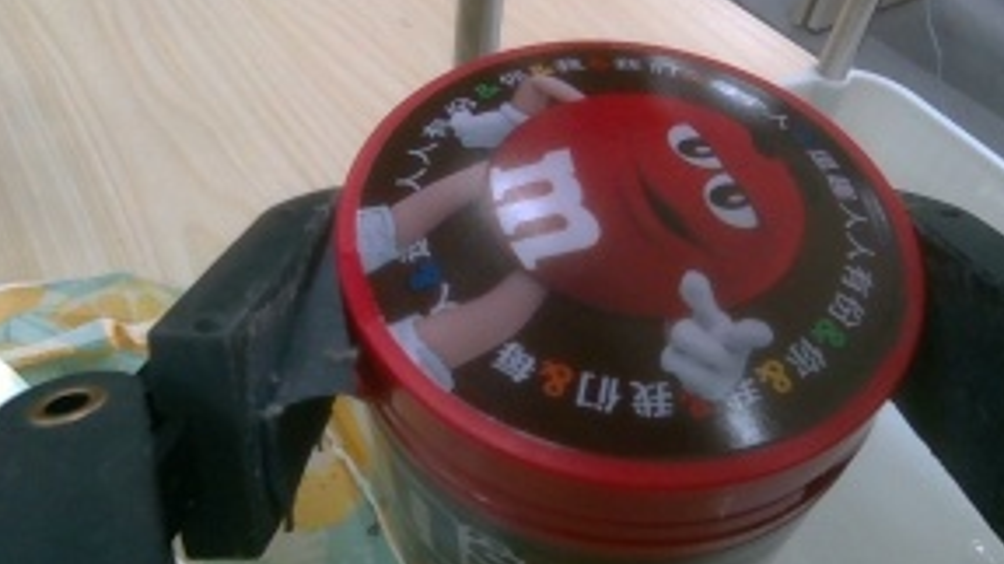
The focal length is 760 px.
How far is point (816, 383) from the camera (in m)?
0.07
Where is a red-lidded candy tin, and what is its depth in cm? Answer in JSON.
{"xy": [627, 260], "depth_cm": 7.7}
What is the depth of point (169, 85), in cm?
35.9
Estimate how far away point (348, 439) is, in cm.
22.3
